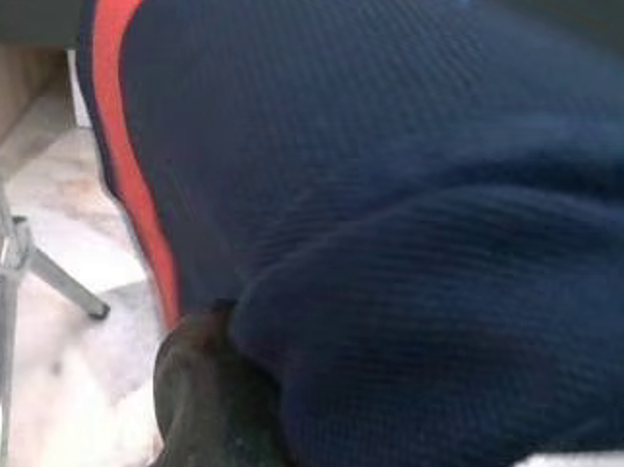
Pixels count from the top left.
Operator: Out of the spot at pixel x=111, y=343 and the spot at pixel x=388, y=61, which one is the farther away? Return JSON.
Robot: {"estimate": "spot at pixel x=111, y=343"}
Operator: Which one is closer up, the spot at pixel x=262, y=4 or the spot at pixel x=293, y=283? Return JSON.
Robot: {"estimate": "spot at pixel x=293, y=283"}
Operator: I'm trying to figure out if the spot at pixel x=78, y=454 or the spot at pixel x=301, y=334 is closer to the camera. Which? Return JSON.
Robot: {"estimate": "spot at pixel x=301, y=334"}
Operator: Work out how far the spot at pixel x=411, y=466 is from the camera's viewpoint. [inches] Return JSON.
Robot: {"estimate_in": 2.2}
